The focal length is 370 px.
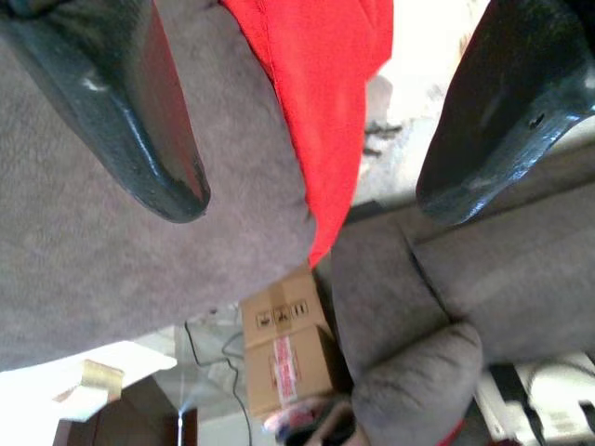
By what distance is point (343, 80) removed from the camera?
0.313 meters

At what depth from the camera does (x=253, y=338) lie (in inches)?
41.55

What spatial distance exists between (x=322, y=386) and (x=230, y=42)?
34.07 inches

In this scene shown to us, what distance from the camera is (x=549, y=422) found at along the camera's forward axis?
2.845ft

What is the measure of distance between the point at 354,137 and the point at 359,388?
21.44 inches

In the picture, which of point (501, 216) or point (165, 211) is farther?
point (501, 216)

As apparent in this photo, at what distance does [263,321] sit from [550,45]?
1081mm

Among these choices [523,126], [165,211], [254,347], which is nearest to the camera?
[523,126]

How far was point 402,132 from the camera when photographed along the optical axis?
0.927 m

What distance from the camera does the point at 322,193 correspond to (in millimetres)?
374

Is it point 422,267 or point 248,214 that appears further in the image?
point 422,267

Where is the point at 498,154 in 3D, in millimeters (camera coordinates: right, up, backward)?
(37, 12, -68)

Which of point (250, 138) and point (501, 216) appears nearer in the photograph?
point (250, 138)

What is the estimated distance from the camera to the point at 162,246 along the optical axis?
264 millimetres

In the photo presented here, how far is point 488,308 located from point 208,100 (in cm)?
76.8

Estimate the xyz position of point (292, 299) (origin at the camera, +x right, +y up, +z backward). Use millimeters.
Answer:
(-21, -233, -1092)

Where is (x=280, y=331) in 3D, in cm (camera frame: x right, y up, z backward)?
(-5.5, -31.2, -104.3)

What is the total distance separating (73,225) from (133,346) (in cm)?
61.2

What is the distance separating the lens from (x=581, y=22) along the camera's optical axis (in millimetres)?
53

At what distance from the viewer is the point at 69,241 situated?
0.250 m

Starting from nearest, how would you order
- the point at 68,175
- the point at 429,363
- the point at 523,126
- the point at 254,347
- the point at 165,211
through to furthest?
the point at 523,126 < the point at 165,211 < the point at 68,175 < the point at 429,363 < the point at 254,347

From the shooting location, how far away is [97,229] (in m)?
0.248

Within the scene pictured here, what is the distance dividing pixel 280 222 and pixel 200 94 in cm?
11.1
